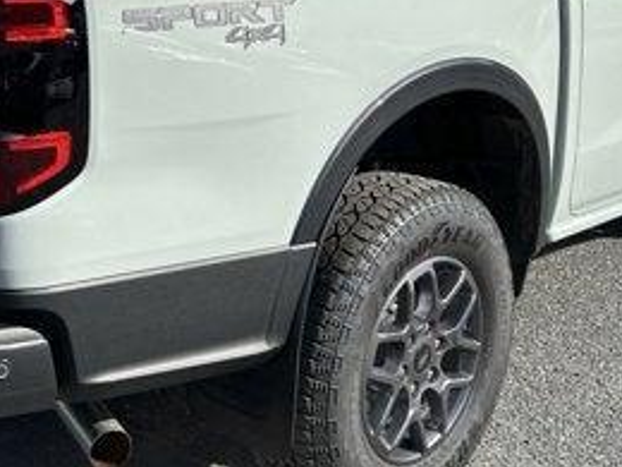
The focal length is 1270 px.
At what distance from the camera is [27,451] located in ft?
11.9

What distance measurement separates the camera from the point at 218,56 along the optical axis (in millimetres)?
2498

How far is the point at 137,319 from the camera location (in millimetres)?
2516

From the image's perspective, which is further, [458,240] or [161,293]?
[458,240]

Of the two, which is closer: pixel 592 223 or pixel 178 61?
pixel 178 61

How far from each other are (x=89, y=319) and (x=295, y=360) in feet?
1.91

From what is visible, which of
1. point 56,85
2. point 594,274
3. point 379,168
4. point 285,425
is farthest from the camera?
point 594,274

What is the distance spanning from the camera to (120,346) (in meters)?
2.52

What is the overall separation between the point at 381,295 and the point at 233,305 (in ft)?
1.46

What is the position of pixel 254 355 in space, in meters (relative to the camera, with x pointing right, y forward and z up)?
(-0.12, 2.75, -0.26)

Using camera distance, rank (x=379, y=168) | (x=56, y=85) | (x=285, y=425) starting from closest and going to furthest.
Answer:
1. (x=56, y=85)
2. (x=285, y=425)
3. (x=379, y=168)

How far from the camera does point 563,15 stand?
3.53 metres

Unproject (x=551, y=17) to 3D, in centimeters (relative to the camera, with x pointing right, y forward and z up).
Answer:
(65, 348, 59)

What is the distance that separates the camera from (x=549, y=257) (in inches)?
213

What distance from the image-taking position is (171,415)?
3222 millimetres

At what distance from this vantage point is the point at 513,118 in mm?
3486

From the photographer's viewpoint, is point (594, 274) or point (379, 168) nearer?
point (379, 168)

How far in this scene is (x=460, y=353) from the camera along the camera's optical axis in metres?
3.40

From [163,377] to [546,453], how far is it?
58.3 inches

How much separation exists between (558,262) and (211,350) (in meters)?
2.95

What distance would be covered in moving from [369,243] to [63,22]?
3.18 feet

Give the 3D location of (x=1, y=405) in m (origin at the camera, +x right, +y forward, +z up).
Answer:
(-0.59, 2.40, -0.32)

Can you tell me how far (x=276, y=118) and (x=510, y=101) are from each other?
95 cm
